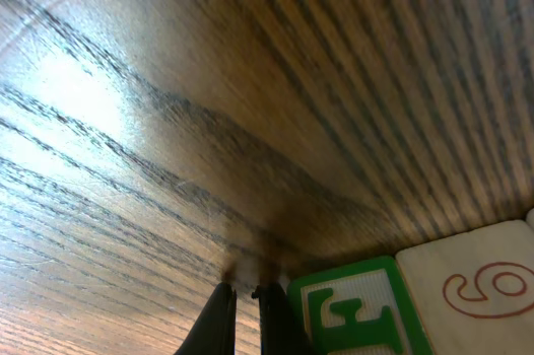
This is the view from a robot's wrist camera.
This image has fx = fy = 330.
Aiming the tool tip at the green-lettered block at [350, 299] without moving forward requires 0.03m to the right and 0.01m up.
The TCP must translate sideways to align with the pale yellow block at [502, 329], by 0.05m to the right.
